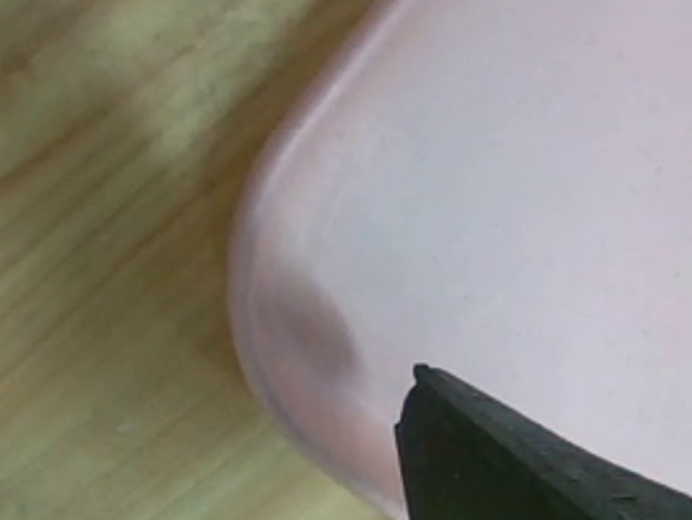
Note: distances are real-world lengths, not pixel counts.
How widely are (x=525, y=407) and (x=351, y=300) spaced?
0.116 ft

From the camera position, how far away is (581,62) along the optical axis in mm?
168

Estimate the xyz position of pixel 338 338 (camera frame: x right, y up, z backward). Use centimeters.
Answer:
(-0.2, -1.2, -16.6)

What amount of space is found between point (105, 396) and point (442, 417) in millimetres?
49

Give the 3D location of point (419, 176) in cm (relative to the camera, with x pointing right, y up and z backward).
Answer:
(0.9, 1.2, -16.4)

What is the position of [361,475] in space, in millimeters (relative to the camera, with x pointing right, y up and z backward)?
(1, -33, -174)

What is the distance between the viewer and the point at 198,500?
0.545 feet

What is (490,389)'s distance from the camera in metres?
0.178

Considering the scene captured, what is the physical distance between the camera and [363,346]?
16.8cm

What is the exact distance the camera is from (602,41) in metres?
0.169

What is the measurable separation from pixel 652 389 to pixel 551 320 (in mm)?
22

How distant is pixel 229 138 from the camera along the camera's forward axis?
153mm

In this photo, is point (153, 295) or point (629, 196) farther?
point (629, 196)

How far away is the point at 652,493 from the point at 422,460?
0.041 m

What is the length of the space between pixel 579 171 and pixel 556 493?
7.5 cm

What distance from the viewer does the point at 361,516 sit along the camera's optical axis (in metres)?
0.177

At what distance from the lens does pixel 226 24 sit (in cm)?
14.9

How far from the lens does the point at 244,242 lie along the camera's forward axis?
0.517 feet

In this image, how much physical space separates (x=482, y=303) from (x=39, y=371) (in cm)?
6.7
